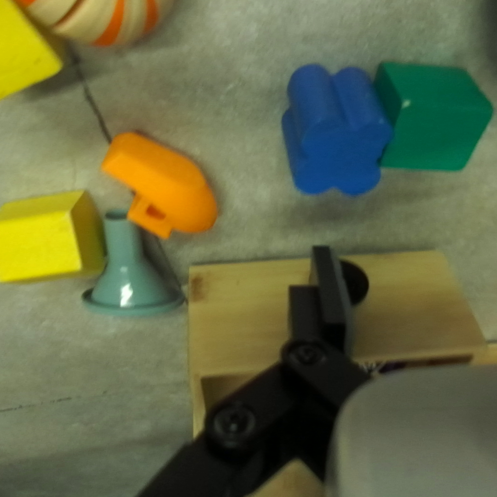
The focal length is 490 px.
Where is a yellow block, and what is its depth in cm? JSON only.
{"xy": [45, 236], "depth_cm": 21.8}
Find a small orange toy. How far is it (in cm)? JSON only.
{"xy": [163, 185], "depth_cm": 21.1}
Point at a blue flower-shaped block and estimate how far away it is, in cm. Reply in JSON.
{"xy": [335, 129], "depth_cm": 18.3}
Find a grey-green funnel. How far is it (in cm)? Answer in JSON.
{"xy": [128, 276], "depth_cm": 24.8}
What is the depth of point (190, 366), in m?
0.221
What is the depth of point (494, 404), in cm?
7.4
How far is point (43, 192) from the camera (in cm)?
23.9
